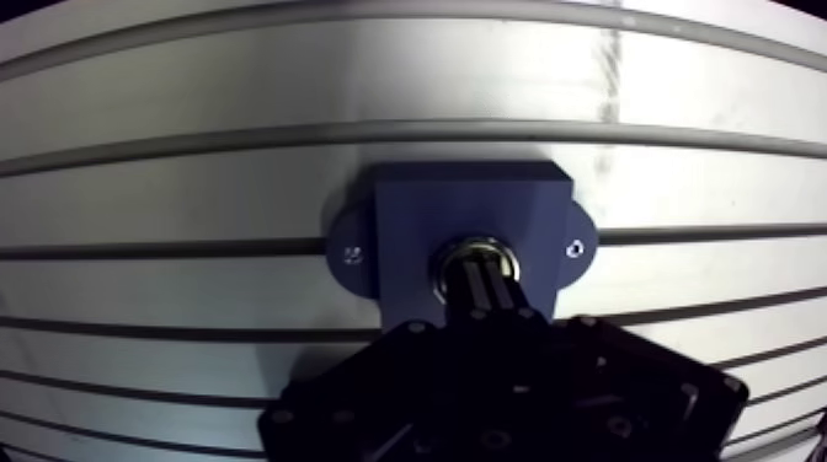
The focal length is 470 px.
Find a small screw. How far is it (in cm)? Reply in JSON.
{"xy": [355, 256], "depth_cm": 19.7}
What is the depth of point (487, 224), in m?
0.177
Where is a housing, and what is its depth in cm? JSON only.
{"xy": [412, 221], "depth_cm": 17.6}
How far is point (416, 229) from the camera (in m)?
0.177
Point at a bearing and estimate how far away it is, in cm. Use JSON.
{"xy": [474, 243], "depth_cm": 17.6}
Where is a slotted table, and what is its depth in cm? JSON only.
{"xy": [185, 184], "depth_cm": 19.2}
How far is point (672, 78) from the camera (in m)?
0.173
